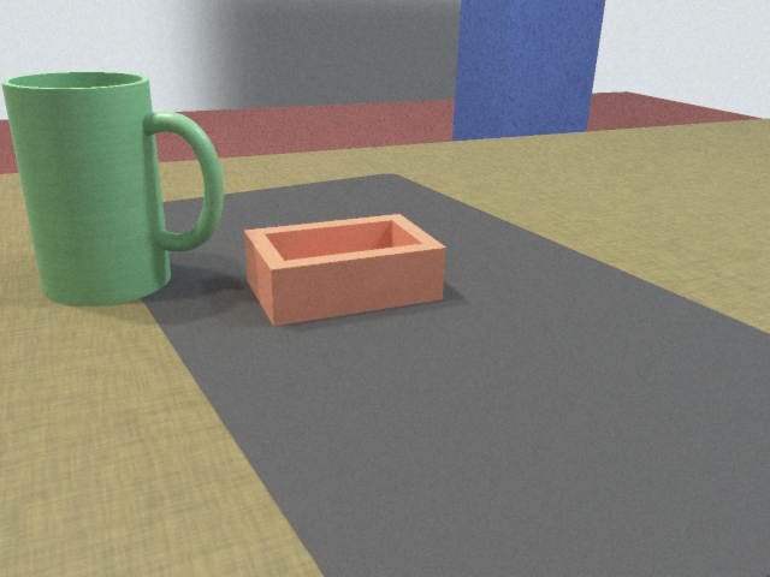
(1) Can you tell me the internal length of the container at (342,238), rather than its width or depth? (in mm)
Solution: approx. 75 millimeters
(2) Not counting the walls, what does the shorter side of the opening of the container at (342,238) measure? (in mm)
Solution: approx. 41 millimeters
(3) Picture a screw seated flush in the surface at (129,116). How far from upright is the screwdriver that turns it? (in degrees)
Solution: approx. 90°
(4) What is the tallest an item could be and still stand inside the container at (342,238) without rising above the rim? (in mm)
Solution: approx. 21 millimeters
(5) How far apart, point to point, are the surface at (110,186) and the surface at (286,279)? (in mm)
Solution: approx. 97 millimeters
